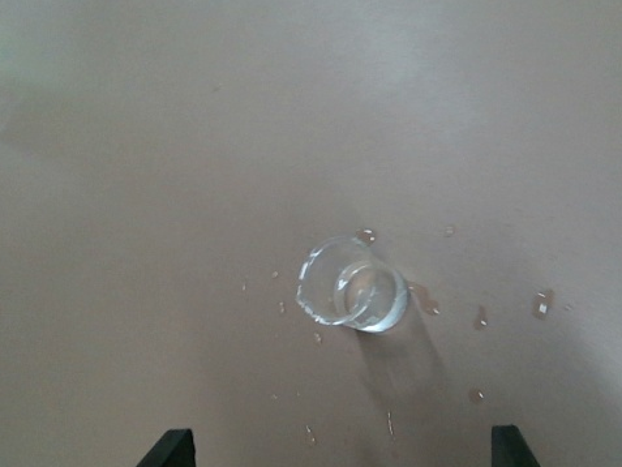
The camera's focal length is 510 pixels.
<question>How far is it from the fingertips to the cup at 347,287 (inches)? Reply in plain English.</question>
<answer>Distance is 7.1 in.</answer>
